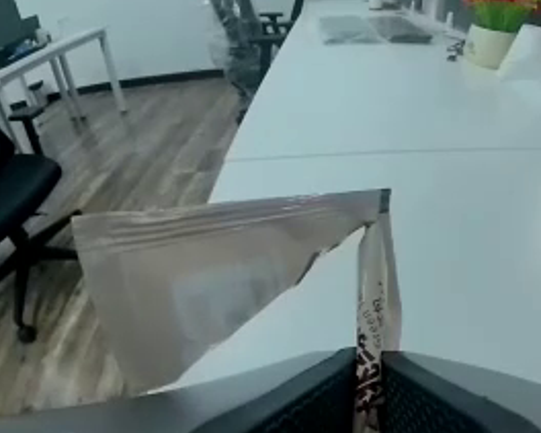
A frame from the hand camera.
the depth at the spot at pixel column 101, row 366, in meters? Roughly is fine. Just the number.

1.00

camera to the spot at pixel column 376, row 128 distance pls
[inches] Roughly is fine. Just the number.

13

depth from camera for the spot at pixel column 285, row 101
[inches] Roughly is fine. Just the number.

16

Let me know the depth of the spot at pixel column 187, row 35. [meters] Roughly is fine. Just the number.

2.89

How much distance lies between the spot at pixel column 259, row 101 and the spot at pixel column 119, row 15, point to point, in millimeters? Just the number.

3356

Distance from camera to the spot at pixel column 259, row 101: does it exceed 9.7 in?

yes

